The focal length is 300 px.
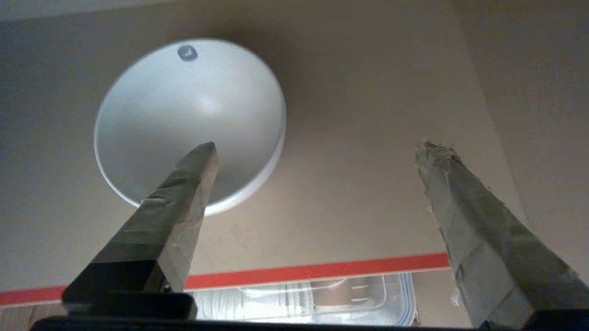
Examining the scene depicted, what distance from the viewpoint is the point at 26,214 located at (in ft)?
0.747

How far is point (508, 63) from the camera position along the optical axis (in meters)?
0.234

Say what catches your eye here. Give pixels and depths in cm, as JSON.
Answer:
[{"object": "dish", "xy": [183, 105], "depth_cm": 21.7}]

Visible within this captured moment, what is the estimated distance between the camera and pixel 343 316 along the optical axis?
0.368 m

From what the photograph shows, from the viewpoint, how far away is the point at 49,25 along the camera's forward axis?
0.284 m

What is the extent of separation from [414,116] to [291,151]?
0.100m

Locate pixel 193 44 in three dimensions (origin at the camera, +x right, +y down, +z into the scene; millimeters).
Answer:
(-68, -81, 196)

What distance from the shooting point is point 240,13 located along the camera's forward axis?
0.893 feet

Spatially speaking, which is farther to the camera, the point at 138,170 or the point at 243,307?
the point at 243,307

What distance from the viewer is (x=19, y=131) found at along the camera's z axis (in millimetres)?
251

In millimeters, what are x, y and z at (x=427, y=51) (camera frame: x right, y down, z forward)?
(112, -97, 248)

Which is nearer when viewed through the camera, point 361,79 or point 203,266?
point 203,266

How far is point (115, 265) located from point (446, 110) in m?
0.237

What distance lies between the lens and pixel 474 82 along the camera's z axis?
0.236 meters

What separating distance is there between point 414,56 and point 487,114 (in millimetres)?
74

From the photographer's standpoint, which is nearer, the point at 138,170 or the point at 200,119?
the point at 138,170

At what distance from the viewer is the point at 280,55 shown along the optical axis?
25.7cm

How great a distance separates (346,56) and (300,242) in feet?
0.522
